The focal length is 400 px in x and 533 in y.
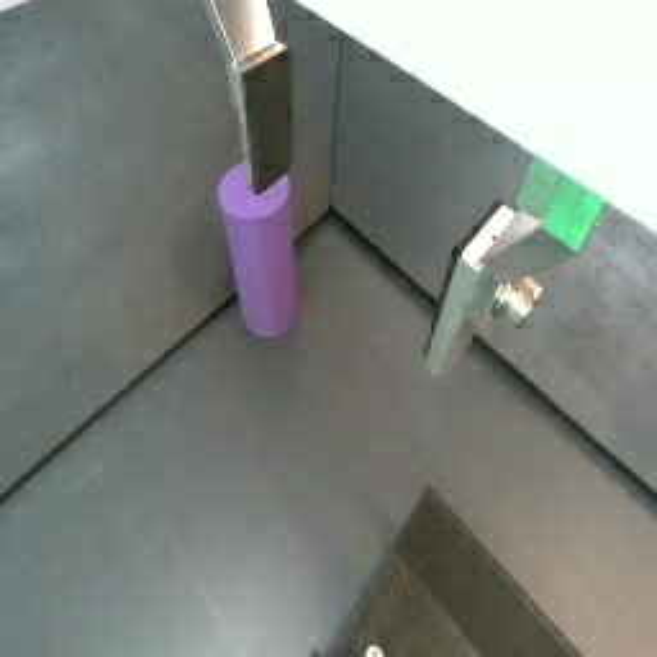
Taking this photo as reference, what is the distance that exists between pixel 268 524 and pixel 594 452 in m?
0.245

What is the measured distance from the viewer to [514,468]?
29.5 cm

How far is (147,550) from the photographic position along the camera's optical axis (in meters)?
0.270

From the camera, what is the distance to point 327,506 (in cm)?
28.3

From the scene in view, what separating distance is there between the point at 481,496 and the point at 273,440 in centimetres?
15.4

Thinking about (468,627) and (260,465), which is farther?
(260,465)

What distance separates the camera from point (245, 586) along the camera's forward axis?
0.854 ft

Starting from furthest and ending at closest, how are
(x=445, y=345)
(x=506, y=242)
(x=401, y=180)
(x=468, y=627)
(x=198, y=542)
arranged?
(x=401, y=180) → (x=198, y=542) → (x=468, y=627) → (x=445, y=345) → (x=506, y=242)

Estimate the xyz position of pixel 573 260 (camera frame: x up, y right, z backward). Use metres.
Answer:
(0.040, 0.190, -0.300)

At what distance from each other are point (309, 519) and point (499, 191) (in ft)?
0.804

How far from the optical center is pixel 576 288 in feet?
0.980

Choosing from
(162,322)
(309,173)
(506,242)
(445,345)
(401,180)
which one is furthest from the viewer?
(309,173)

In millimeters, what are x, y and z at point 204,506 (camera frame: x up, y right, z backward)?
(-93, -83, -284)

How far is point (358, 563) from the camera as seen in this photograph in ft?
0.874

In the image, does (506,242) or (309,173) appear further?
(309,173)

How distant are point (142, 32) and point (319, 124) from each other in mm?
164

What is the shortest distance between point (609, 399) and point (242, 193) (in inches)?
11.23

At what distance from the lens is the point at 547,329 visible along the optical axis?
308mm

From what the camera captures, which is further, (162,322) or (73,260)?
(162,322)

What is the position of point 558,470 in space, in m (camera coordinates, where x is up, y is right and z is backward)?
(-0.077, 0.175, -0.294)

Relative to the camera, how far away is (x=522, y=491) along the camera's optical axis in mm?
287

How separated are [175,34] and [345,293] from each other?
215 millimetres

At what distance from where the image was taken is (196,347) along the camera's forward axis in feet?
1.128
